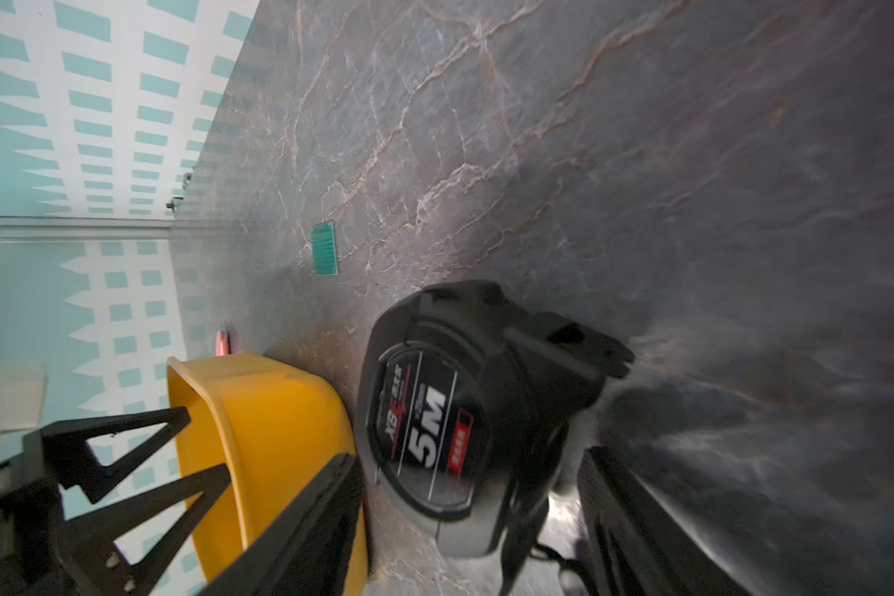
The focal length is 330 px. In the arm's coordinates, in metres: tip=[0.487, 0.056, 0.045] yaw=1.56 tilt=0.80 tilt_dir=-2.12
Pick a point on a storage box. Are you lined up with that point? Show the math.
Storage box: at (268, 412)
Spot straight below the gripper: (471, 478)
Offset right in the image ≈ -0.139 m
Offset up in the image ≈ -0.020 m (measured parallel to the ground, though from here the point appears above the landing spot)
Image right, in the arm's axes = (cos(yaw), sin(yaw)) = (cos(1.56), sin(1.56)) = (0.011, 1.000)
Image up, in the arm's axes = (-sin(yaw), cos(yaw)) = (-1.000, 0.011)
Move = offset right × image right + offset up × image up = -0.139 × (0.011, 1.000) + (-0.020) × (-1.000, 0.011) = (0.018, -0.139) m
New position = tip + move = (0.487, 0.056) + (0.018, -0.139) = (0.505, -0.083) m
Distance to move = √(0.018² + (-0.139)²) = 0.140 m
Lined up (within 0.02 m)? 0.140 ≥ 0.02, so no
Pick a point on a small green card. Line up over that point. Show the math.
Small green card: at (324, 249)
Spot straight below the gripper: (471, 478)
Offset right in the image ≈ -0.151 m
Offset up in the image ≈ 0.063 m
Image right, in the arm's axes = (cos(yaw), sin(yaw)) = (cos(1.56), sin(1.56)) = (0.011, 1.000)
Image up, in the arm's axes = (-sin(yaw), cos(yaw)) = (-1.000, 0.011)
Move = offset right × image right + offset up × image up = -0.151 × (0.011, 1.000) + 0.063 × (-1.000, 0.011) = (-0.065, -0.150) m
New position = tip + move = (0.487, 0.056) + (-0.065, -0.150) = (0.422, -0.094) m
Distance to move = √((-0.065)² + (-0.150)²) = 0.163 m
Already lined up (within 0.02 m)? 0.163 ≥ 0.02, so no
